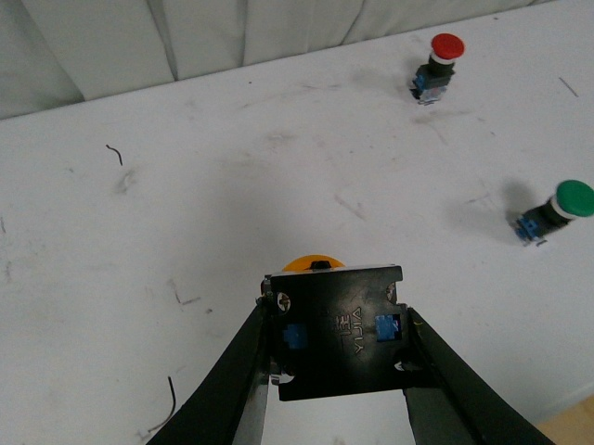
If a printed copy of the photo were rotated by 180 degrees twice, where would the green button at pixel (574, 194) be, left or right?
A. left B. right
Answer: B
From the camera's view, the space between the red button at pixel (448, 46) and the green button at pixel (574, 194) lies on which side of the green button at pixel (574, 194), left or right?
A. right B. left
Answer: B
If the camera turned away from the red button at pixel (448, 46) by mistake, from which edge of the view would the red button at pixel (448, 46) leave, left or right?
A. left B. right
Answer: B
